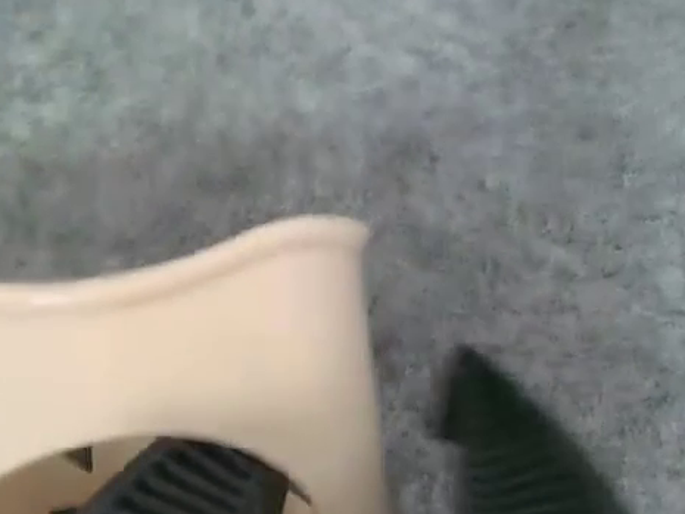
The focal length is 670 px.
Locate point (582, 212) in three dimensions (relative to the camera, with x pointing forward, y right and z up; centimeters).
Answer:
(17.2, 6.2, 1.1)

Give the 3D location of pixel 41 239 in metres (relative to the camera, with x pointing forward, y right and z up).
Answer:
(0.163, -0.072, 0.004)

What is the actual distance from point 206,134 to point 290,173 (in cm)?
2.3

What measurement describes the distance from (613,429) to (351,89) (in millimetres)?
108

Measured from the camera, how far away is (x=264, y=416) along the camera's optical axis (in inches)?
4.03

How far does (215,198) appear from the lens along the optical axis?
16.7 cm

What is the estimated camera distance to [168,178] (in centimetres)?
16.7

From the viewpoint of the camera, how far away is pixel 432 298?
168mm

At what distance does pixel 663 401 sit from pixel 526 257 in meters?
0.05

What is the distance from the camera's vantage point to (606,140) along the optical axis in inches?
6.88

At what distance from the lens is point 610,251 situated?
6.76 inches

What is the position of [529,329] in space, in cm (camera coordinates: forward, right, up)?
(16.9, 4.7, -1.8)

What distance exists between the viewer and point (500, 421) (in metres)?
0.11

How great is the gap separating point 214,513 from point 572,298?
4.44 inches

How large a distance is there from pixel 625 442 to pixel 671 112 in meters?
0.09

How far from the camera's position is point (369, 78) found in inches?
6.81

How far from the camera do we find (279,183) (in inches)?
6.62

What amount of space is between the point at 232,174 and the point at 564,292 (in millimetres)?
89
